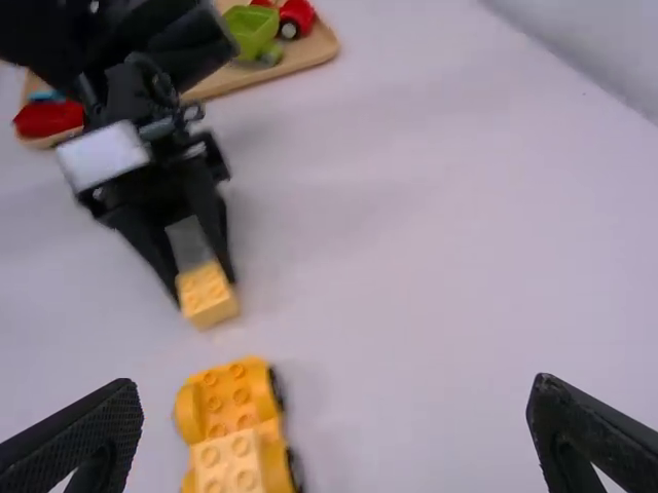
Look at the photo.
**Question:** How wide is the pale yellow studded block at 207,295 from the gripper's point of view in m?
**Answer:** About 0.035 m across.

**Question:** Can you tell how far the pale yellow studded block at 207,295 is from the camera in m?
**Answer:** Estimated at 0.272 m.

